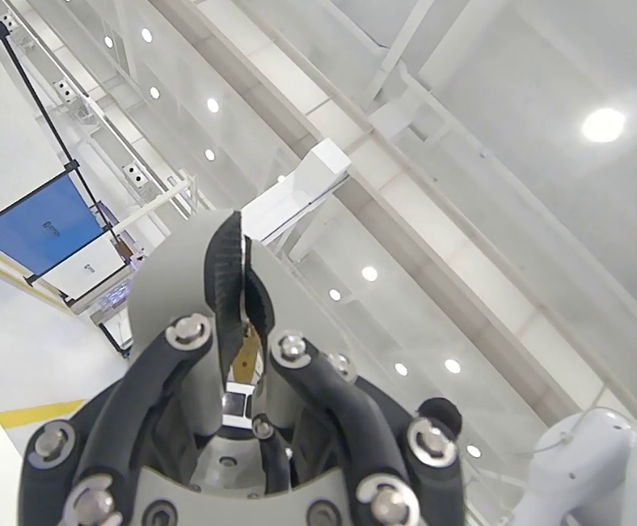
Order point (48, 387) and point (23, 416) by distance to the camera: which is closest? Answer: point (23, 416)
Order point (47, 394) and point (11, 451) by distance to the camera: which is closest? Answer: point (11, 451)
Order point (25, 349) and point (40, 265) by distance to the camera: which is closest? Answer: point (25, 349)
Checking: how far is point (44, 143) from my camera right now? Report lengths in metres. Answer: 2.62
